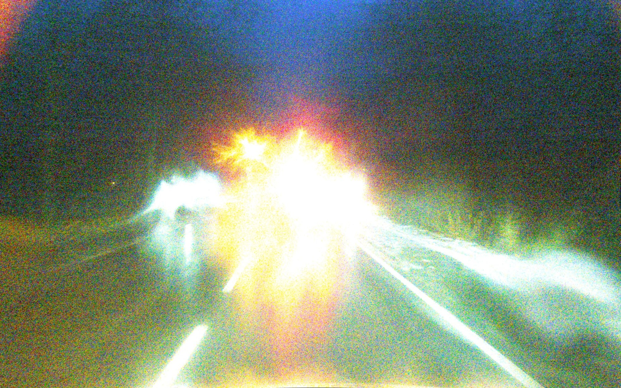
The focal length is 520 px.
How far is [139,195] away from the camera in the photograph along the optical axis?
27.4 meters

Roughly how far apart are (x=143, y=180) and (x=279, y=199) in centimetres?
985

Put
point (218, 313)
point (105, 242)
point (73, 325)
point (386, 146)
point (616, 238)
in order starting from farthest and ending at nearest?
point (386, 146), point (105, 242), point (616, 238), point (218, 313), point (73, 325)

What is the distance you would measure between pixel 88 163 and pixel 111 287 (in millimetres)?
11154

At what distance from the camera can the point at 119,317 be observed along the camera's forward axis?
6.35 m

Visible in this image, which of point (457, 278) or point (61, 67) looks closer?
point (457, 278)

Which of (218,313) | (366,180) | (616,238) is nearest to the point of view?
(218,313)

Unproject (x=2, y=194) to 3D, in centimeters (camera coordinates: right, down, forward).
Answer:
(-842, 9, 1404)

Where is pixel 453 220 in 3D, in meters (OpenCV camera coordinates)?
(4.42, 0.91, 16.73)

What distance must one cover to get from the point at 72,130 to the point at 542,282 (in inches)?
610

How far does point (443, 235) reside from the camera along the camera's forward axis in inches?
621

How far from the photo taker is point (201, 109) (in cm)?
3482

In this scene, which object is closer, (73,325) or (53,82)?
(73,325)

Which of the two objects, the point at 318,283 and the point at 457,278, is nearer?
the point at 318,283

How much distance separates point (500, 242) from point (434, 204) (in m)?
7.69

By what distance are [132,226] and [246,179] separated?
55055 millimetres

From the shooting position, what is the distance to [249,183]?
74051mm

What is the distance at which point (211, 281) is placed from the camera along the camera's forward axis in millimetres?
8703

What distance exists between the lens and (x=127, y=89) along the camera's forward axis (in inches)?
964

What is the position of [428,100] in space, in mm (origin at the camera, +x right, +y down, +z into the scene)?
(4456, -3424, 20624)

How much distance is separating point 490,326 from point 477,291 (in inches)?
91.8

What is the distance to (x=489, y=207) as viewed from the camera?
14.5m

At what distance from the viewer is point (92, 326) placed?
5.89m
